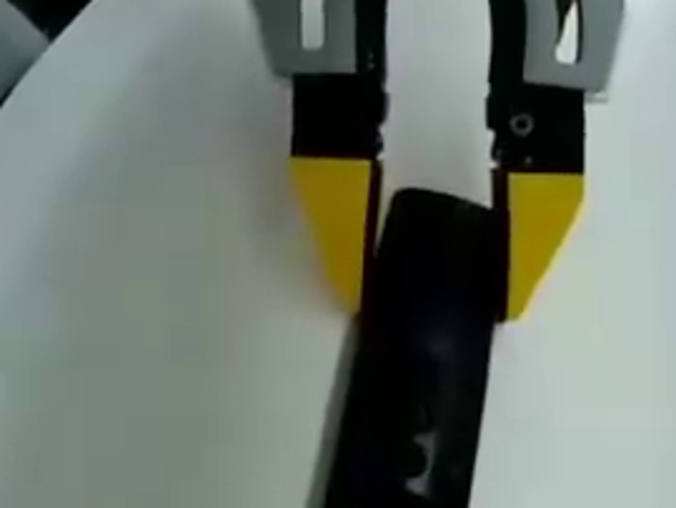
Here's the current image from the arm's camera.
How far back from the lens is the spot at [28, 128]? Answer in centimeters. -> 22.0 cm.
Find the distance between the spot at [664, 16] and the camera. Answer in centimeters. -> Around 26.5 cm.
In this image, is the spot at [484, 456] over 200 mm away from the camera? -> No
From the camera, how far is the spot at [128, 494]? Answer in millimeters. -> That's 137 mm.
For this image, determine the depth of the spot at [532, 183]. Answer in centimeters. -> The camera is 13.2 cm from the spot at [532, 183].
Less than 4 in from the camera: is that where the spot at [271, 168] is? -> No
